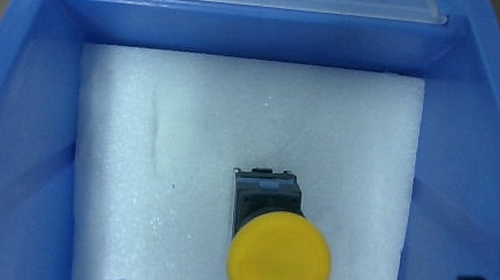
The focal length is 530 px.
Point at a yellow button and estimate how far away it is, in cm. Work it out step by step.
Position in the image: (279, 262)
Endpoints: (228, 263), (330, 263)
Apparent size = 330 − 228 = 102 px
True size ≈ 3.7 cm
Depth = focal length × true size ÷ apparent size = 530 × 3.7 ÷ 102 = 19.2 cm
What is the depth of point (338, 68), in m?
0.26
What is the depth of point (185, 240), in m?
0.27
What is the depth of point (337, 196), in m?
0.27
